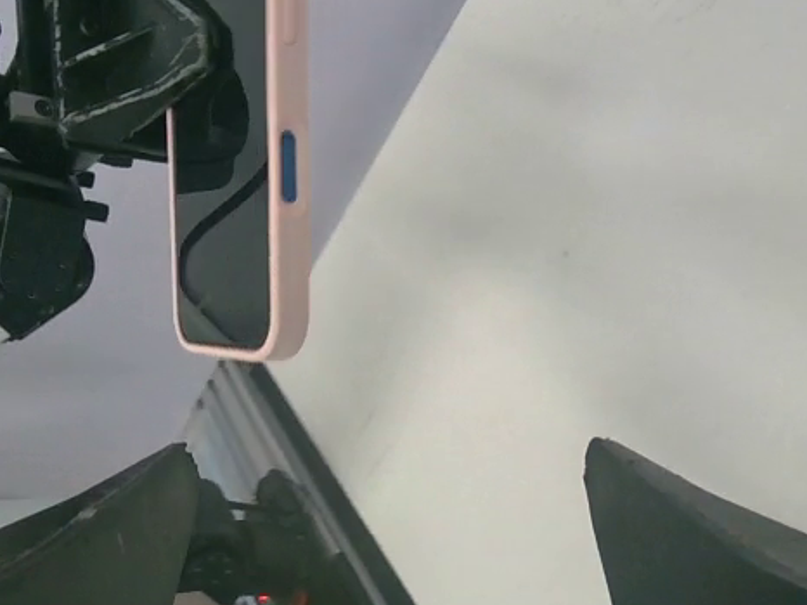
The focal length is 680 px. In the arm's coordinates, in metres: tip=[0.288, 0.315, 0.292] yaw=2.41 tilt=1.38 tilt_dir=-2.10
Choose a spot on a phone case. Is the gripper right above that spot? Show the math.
Phone case: pixel (288, 264)
Going straight down, the gripper lands at: (803, 573)
Gap right in the picture ≈ -0.027 m
Gap up in the picture ≈ 0.057 m
Picture right, in the arm's axes = (cos(yaw), sin(yaw)) = (cos(2.41), sin(2.41)) = (-0.744, 0.668)
Picture up, in the arm's axes = (-sin(yaw), cos(yaw)) = (-0.668, -0.744)
Move = gap right × picture right + gap up × picture up = -0.027 × (-0.744, 0.668) + 0.057 × (-0.668, -0.744) = (-0.018, -0.060) m
Goal = tip + move = (0.288, 0.315) + (-0.018, -0.060) = (0.270, 0.255) m
Length of the move = √((-0.018)² + (-0.060)²) = 0.063 m
Lined up (within 0.02 m)? 0.063 ≥ 0.02, so no
